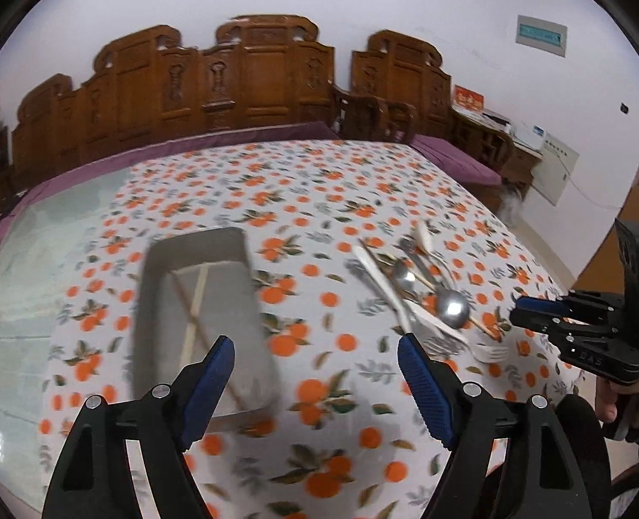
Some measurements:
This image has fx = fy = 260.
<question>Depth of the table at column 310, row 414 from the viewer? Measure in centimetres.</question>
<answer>roughly 19.8 centimetres</answer>
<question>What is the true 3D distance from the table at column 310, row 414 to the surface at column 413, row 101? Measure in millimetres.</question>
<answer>roughly 1648 millimetres</answer>
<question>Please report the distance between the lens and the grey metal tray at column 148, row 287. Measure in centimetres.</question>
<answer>roughly 23.4 centimetres</answer>
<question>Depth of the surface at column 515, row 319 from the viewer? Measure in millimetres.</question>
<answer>roughly 179 millimetres</answer>
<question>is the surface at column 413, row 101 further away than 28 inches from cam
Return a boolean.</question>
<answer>true</answer>
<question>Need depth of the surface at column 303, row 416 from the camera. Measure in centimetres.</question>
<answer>roughly 19.5 centimetres</answer>
